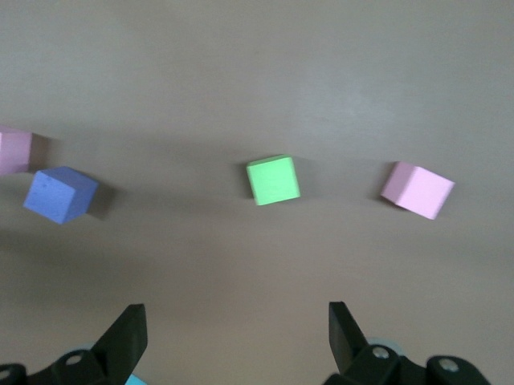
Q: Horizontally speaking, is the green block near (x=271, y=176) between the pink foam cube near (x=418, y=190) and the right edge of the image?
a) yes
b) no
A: b
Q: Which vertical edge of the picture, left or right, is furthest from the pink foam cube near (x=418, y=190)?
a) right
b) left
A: b
